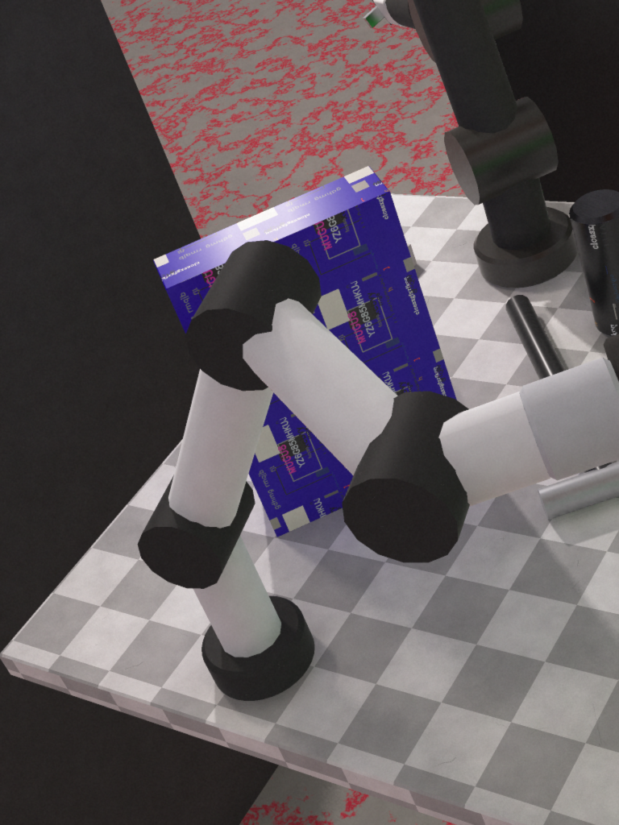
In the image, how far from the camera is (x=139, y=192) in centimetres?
184.9

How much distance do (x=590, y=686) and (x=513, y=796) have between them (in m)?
0.106

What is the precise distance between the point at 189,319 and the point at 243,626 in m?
0.244

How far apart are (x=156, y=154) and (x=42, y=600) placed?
0.586m

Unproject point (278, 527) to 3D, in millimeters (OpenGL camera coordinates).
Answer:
(-27, -102, -1281)

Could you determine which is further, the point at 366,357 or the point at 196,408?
the point at 366,357

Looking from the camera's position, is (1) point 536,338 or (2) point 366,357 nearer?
(2) point 366,357

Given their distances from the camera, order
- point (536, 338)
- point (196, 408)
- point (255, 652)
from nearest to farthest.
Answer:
point (196, 408), point (255, 652), point (536, 338)

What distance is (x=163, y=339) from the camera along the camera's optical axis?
6.304 feet

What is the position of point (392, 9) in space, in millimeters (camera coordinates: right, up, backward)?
(86, 418, -1504)

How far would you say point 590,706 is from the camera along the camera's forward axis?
1.040 meters

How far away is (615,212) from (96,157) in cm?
74.4

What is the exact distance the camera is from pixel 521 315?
4.551 feet

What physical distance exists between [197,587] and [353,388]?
301 millimetres

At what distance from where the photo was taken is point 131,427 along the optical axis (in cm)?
189.4

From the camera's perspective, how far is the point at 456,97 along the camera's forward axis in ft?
4.549

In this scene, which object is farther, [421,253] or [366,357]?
[421,253]

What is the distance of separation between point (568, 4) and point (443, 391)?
2.233 feet

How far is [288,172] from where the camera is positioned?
3.783 meters

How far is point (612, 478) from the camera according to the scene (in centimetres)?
117.9

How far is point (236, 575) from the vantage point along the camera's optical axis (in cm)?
108.9

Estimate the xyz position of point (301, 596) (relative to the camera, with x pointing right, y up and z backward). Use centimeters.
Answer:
(-0.7, -15.5, -122.0)

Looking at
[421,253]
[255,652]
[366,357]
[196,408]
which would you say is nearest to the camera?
[196,408]
